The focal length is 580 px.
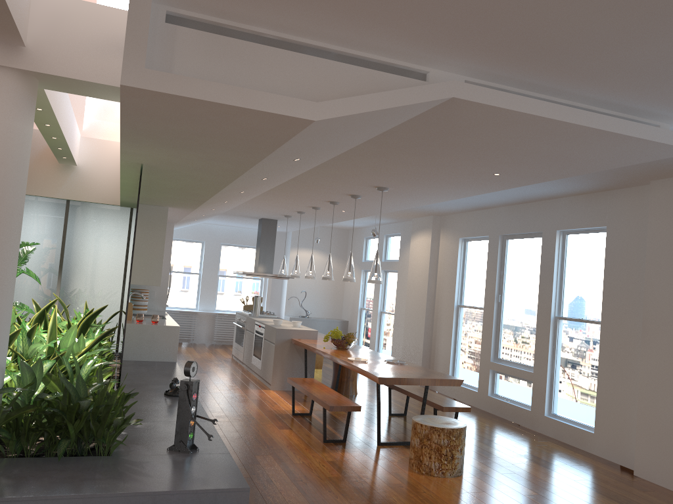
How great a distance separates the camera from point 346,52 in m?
2.99

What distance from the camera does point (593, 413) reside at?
606cm

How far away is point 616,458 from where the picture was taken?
5636 millimetres

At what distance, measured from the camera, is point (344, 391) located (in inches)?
312

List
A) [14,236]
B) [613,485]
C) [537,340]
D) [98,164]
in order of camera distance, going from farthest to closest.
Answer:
[98,164], [537,340], [613,485], [14,236]

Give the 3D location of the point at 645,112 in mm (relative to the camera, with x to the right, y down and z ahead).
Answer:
(1891, -854, 3565)

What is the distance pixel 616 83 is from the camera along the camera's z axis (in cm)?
314

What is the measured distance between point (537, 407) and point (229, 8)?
18.9 ft

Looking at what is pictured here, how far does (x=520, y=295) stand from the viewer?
289 inches

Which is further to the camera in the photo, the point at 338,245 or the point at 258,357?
the point at 338,245

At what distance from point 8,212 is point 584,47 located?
126 inches

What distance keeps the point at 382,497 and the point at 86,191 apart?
5.40 m

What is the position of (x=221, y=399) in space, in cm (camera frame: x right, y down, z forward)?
(-138, 177, 700)

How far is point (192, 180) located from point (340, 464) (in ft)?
8.80

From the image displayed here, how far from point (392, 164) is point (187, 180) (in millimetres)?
1724

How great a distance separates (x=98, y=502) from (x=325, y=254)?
9967 millimetres

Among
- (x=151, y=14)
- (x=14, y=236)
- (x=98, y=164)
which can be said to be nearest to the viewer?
(x=151, y=14)

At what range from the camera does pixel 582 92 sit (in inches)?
130

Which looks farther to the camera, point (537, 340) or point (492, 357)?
point (492, 357)

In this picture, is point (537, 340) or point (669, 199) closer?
point (669, 199)

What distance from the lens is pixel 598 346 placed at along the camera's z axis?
6087 millimetres

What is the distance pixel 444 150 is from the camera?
4202 millimetres

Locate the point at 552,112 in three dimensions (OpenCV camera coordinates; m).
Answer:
(1.21, -0.78, 3.26)
